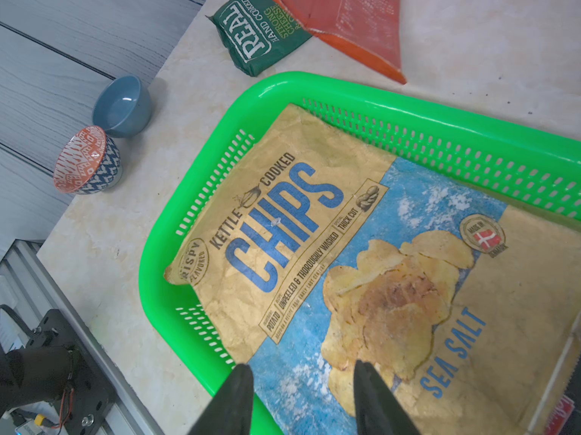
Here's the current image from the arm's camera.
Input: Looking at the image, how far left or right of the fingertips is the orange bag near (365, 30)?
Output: About 70 millimetres right, I think.
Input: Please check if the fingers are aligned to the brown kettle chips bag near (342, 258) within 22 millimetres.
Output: nope
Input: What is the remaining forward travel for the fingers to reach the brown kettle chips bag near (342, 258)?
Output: About 101 millimetres, forward only.
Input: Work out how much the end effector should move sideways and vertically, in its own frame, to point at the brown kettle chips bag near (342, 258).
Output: It's 29 millimetres right and 21 millimetres down in the gripper's frame.
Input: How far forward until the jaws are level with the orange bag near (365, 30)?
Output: 301 millimetres more.
